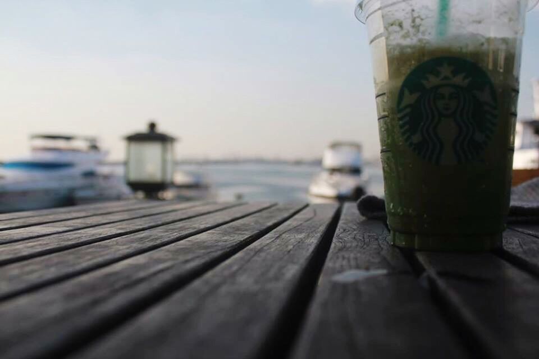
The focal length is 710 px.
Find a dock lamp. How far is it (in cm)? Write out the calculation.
Position in the image: (150, 161)
Endpoints: (148, 197), (151, 122)
Size in pixels = √((151 - 148)² + (197 - 122)²) = 75 px
Real size ≈ 41.9 cm
Distance from the camera = focal length × real size / size in pixels = 710 × 41.9 / 75 = 396.7 cm
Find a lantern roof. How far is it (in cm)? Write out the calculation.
Position in the image: (151, 135)
Endpoints: (126, 136), (176, 138)
Size in pixels = √((176 - 126)² + (138 - 136)²) = 50 px
Real size ≈ 28.1 cm
Distance from the camera = focal length × real size / size in pixels = 710 × 28.1 / 50 = 399.0 cm
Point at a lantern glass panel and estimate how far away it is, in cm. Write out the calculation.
Position in the image: (145, 162)
Endpoints: (144, 182), (146, 141)
Size in pixels = √((146 - 144)² + (182 - 141)²) = 41 px
Real size ≈ 22.5 cm
Distance from the camera = focal length × real size / size in pixels = 710 × 22.5 / 41 = 389.6 cm
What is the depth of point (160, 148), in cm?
394.9
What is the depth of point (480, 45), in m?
1.827
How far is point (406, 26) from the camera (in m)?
1.841
